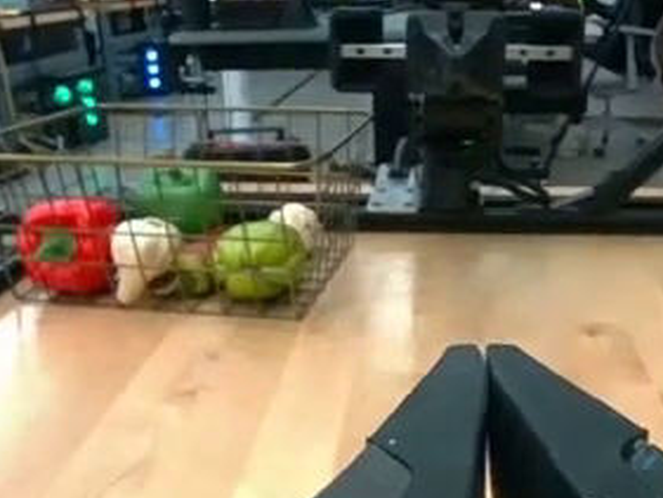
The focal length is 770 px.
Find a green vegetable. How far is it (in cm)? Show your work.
Pixel: (258, 251)
Opposite edges: (213, 259), (305, 259)
Apparent span = 305 - 213 = 92 px
Actual span ~ 6.9 cm
Distance from the camera = focal length * actual span / apparent span = 770 * 6.9 / 92 = 57.8 cm
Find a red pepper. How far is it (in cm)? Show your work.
Pixel: (69, 225)
Opposite edges: (68, 199), (68, 293)
Apparent span = 293 - 199 = 94 px
Actual span ~ 7.4 cm
Distance from the camera = focal length * actual span / apparent span = 770 * 7.4 / 94 = 60.6 cm
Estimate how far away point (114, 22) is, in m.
5.573
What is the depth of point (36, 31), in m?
4.998
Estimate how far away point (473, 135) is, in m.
0.746
